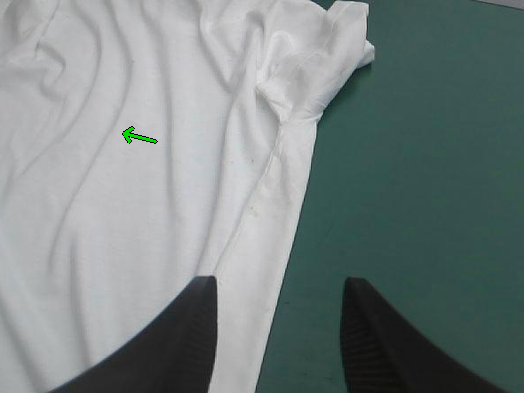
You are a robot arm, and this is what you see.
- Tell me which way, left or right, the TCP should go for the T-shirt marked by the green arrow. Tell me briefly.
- Should be left.
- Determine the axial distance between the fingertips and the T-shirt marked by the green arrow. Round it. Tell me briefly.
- 0.37 meters more.
